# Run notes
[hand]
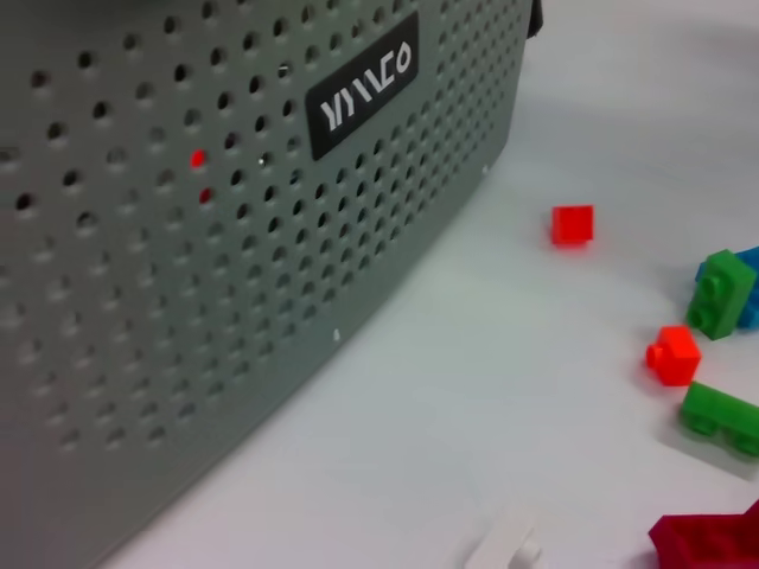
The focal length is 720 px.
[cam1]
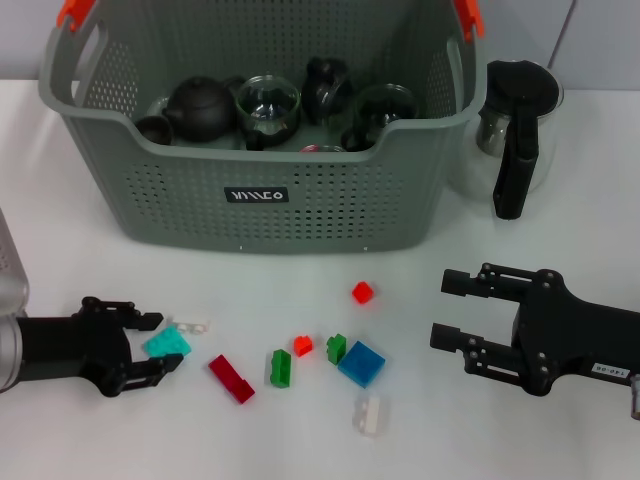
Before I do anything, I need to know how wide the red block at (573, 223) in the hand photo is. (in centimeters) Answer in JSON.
{"answer_cm": 1.8}
